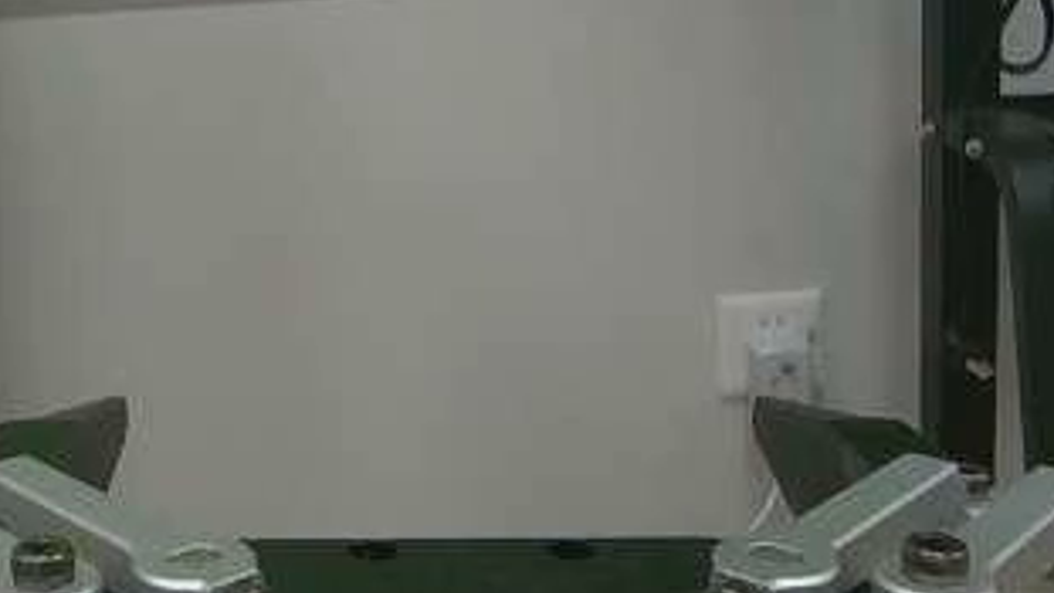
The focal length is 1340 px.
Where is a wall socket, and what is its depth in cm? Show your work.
Position in the image: (771, 326)
Edges: (720, 345), (818, 345)
Size in the image = 818 - 720 = 98 px
Real size ≈ 7.6 cm
Depth = focal length × real size / size in the image = 1340 × 7.6 / 98 = 103.9 cm
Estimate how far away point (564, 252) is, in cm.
104.3
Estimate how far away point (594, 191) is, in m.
1.036
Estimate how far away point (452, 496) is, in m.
1.073
